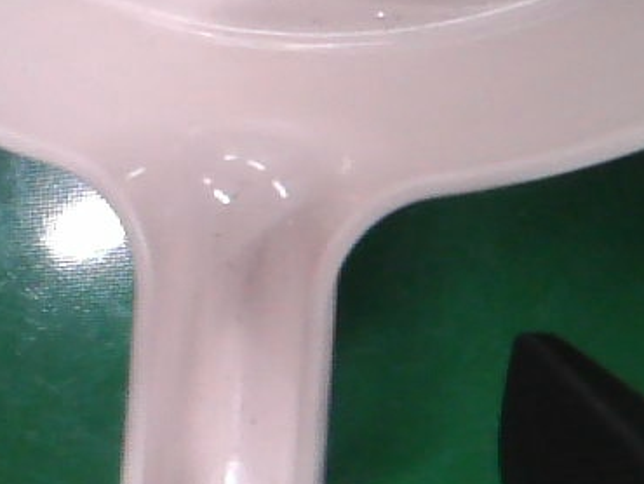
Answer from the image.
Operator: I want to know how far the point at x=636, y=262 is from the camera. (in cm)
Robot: That's 19.1cm.
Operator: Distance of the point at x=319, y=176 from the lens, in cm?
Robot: Looks like 12.6cm.
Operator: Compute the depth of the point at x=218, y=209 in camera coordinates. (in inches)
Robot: 4.9in from the camera.
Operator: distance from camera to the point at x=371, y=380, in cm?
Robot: About 20.7cm from the camera.
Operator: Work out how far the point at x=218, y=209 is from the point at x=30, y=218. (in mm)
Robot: I get 91mm.
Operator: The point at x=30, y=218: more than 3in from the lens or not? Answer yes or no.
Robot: yes
